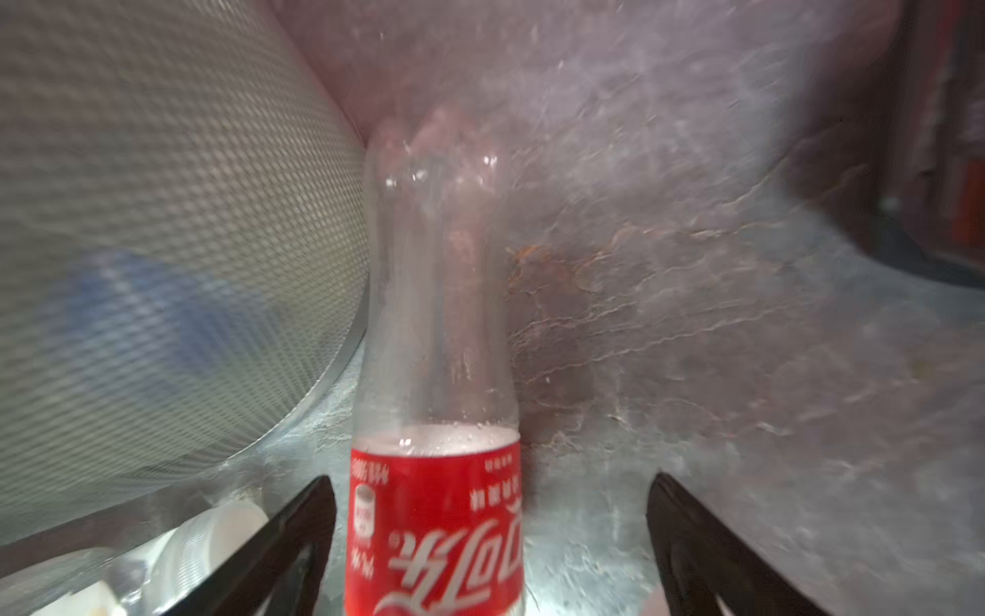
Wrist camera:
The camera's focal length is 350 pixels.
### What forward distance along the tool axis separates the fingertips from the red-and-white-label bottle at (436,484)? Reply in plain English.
Roughly 6mm ahead of the tips.

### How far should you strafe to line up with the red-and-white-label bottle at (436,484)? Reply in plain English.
Around 14mm to the left.

